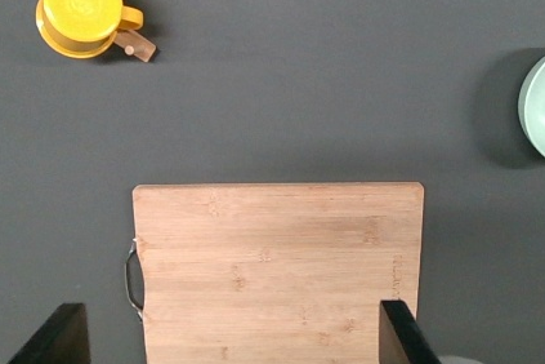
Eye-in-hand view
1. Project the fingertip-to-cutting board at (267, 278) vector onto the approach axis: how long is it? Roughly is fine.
Around 0.42 metres to go.
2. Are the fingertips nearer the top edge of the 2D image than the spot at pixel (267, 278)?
No.
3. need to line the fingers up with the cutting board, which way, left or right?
Right, as far as I can tell.
